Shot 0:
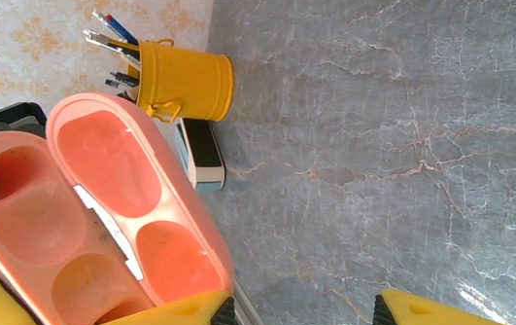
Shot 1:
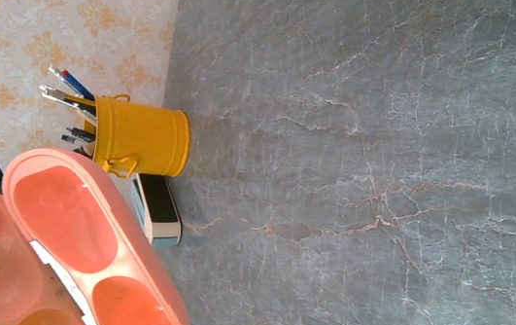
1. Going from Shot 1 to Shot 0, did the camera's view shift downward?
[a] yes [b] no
[a]
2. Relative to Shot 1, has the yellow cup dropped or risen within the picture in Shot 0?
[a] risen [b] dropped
[a]
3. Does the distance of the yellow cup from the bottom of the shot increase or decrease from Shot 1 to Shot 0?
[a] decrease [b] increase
[b]
